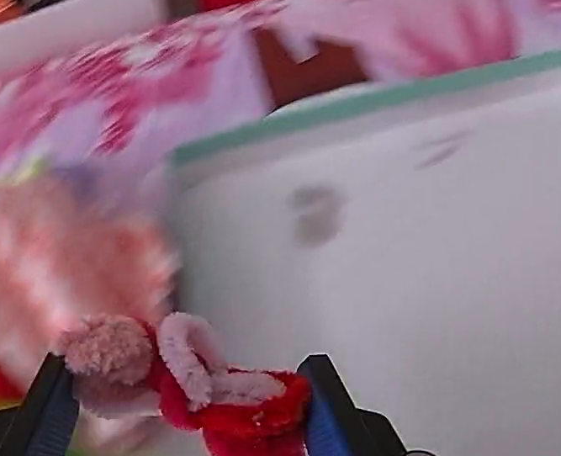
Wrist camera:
Compare the depth of the point at (38, 284) and the point at (414, 330). Which is farther? -> point at (414, 330)
If I'm looking through this camera, how far away is the point at (58, 124) in m? -> 0.369
Let me know the depth of the point at (556, 359). [m] -> 0.212
Let me check the distance from the point at (414, 330) to the point at (38, 284). [m] -> 0.168
Work out how far the point at (122, 156) is from the camera's viewpoint. [m] -> 0.335
The point at (353, 124) and the point at (346, 332): which one is nearer to the camera? -> point at (346, 332)
